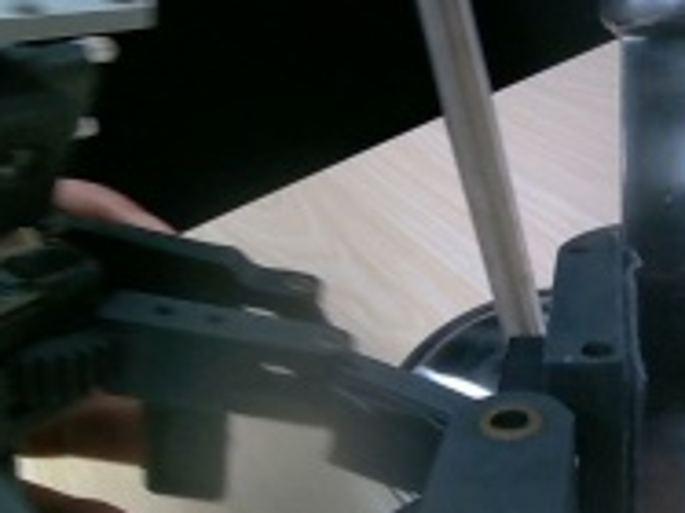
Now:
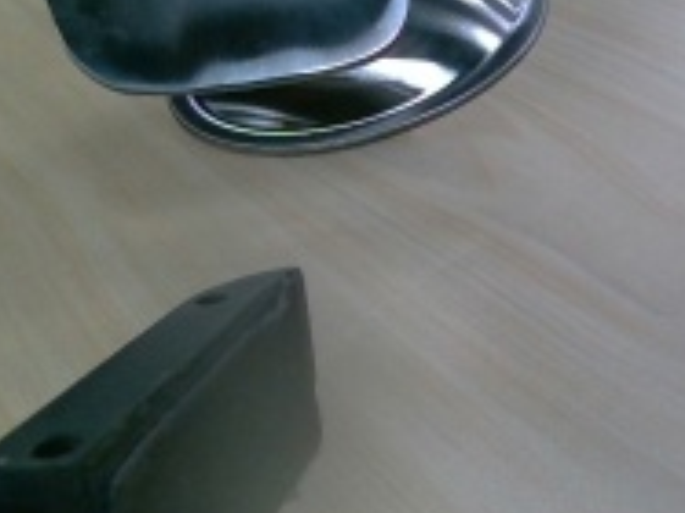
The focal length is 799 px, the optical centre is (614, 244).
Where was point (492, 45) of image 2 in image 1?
hidden
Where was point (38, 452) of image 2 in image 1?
on the gripper
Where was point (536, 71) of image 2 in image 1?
out of view
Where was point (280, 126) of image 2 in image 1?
hidden
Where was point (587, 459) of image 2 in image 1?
out of view
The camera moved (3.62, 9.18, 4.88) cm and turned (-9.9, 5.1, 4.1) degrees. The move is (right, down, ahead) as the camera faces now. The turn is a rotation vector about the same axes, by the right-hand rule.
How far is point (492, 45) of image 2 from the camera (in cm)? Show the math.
In image 1: hidden, so can't triangulate
Depth by eye ≈ 28.1 cm
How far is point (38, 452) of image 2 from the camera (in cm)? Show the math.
In image 1: it moves with the camera, so can't triangulate
Depth by eye ≈ 5.9 cm
